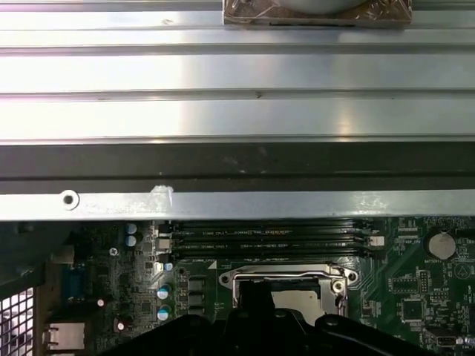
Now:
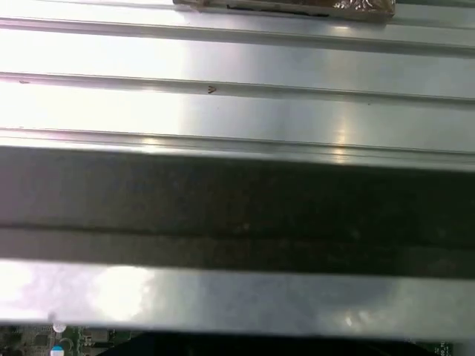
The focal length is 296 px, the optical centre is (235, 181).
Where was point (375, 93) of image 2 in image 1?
[397, 88]
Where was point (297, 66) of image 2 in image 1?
[331, 70]
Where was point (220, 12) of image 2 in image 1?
[264, 28]
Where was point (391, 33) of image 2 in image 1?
[409, 36]
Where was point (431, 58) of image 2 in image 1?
[444, 55]
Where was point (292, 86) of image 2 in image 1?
[328, 87]
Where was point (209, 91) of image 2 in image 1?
[258, 96]
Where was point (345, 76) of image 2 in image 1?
[371, 76]
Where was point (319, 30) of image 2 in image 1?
[347, 39]
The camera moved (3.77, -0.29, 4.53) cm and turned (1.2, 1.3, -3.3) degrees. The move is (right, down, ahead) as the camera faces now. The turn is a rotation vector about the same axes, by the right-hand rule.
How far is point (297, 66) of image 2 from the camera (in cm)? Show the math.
Match in image 1: (331, 70)
Lens distortion: small
Without the rotation = (331, 70) rotated by (-1.2, -1.3, 3.3) degrees = (329, 83)
Parallax in x = 329 - 297 = 32 px
Pixels from centre = 329 - 235 = 94 px
Depth = (focal length * move right - pixels from centre * move ahead) / parallax = (296 * 3.77 - 94 * 4.53) / 32 = (1115.92 - 425.82) / 32 = 690.1 / 32 = 21.6 cm
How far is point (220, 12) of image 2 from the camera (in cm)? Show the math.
Match in image 1: (264, 28)
Lens distortion: small
Without the rotation = (264, 28) rotated by (-1.2, -1.3, 3.3) degrees = (265, 38)
Parallax in x = 265 - 220 = 45 px
Pixels from centre = 265 - 235 = 30 px
Depth = (focal length * move right - pixels from centre * move ahead) / parallax = (296 * 3.77 - 30 * 4.53) / 45 = (1115.92 - 135.9) / 45 = 980.02 / 45 = 21.8 cm
